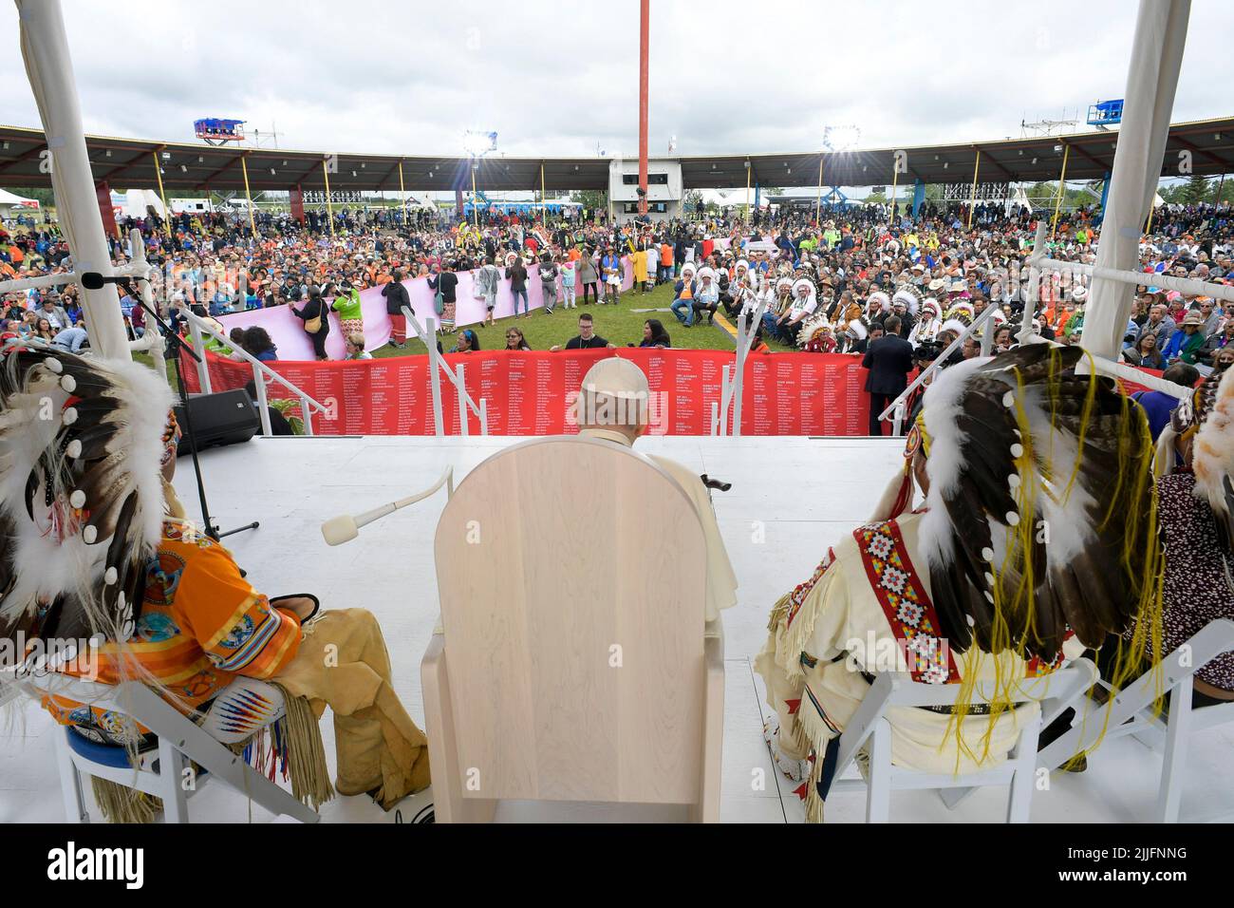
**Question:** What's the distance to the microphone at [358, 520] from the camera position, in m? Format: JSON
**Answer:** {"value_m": 2.13}

